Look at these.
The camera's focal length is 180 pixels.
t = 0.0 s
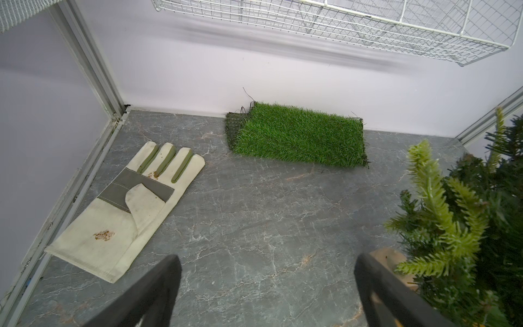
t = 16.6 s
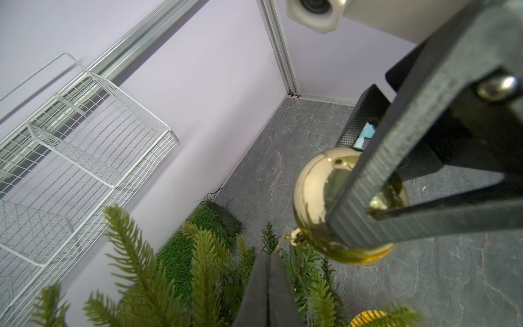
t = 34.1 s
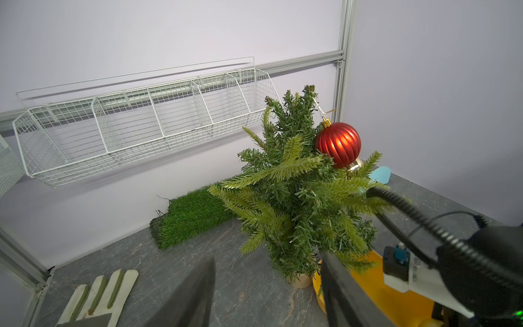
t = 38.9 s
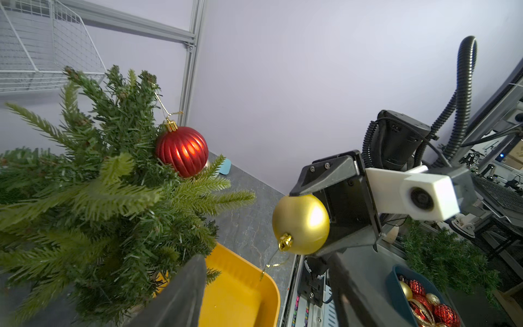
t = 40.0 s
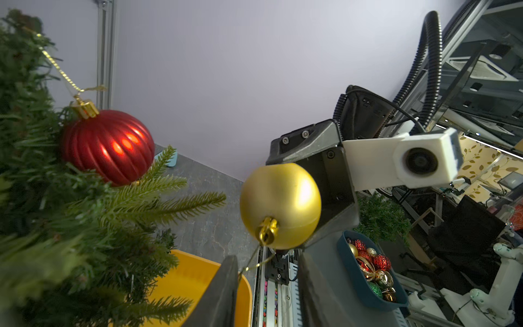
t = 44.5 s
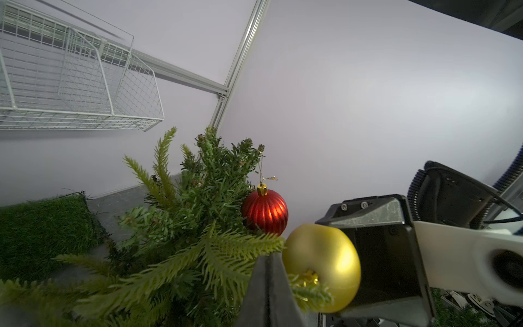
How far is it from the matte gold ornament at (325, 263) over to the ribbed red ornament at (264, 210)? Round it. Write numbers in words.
Ten centimetres.
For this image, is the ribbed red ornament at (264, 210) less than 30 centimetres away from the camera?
Yes.
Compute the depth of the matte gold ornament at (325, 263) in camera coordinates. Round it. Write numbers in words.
Eleven centimetres.
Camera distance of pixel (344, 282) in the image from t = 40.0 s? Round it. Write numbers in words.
Sixty centimetres.
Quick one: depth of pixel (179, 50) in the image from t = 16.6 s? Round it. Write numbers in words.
Forty-one centimetres.
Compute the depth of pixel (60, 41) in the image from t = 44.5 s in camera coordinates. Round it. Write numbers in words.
Thirty-three centimetres.
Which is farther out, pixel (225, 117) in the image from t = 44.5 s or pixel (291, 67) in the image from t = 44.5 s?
Pixel (225, 117) in the image from t = 44.5 s.
